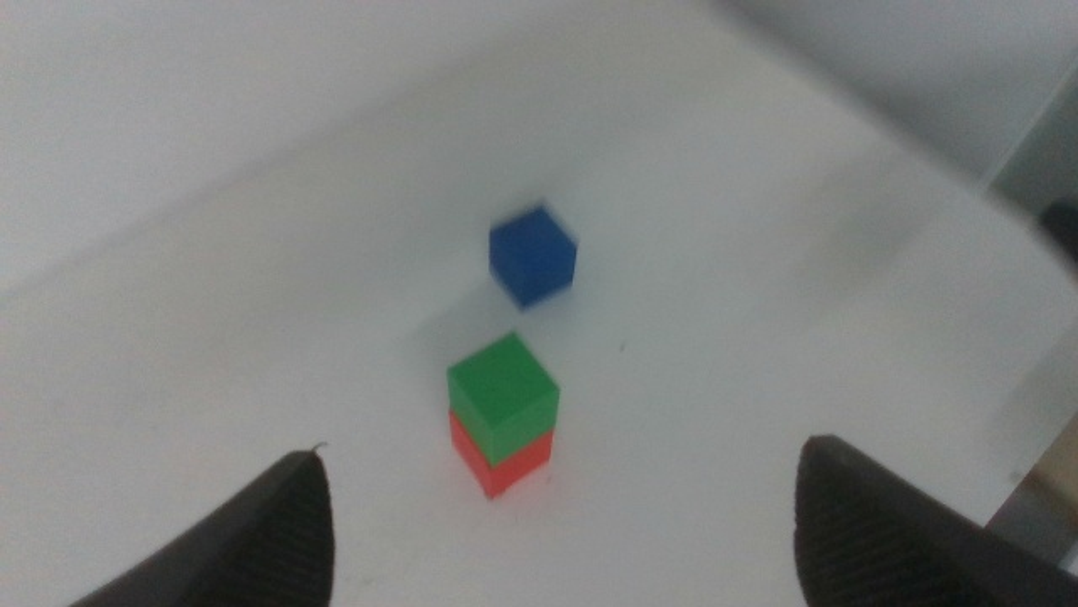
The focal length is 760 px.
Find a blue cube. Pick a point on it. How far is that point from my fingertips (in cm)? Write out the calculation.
Where the fingertips would meet: pixel (571, 490), depth: about 11.9 cm
Blue cube: pixel (533, 247), depth: about 57.5 cm
Forward = object depth - fingertip depth = 57.5 - 11.9 = 45.6 cm
Right of the fingertips: about -1.4 cm
Down from the fingertips: about -7.4 cm
Straight-line distance = sqrt(forward^2 + right^2 + down^2) = sqrt(45.6^2 + (-1.4)^2 + (-7.4)^2) = 46.2 cm
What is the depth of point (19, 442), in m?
0.54
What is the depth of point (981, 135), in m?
0.81
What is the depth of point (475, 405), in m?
0.44
